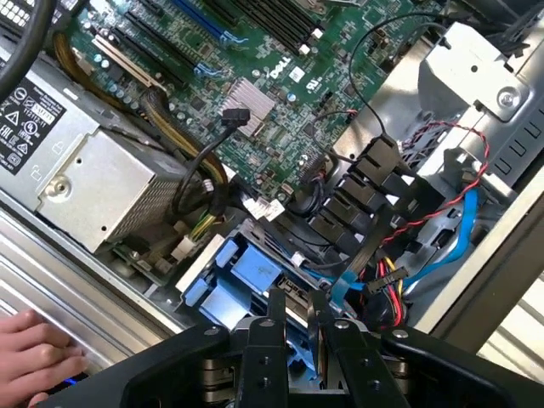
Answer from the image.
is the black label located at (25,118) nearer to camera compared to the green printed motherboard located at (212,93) yep
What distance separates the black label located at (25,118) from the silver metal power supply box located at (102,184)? 58 mm
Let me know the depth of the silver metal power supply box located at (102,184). 200 mm
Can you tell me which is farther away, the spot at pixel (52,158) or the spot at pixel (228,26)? the spot at pixel (228,26)
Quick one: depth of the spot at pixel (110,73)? 333 mm
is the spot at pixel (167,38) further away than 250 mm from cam yep
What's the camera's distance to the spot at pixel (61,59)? 272 mm
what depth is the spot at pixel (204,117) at 346 mm
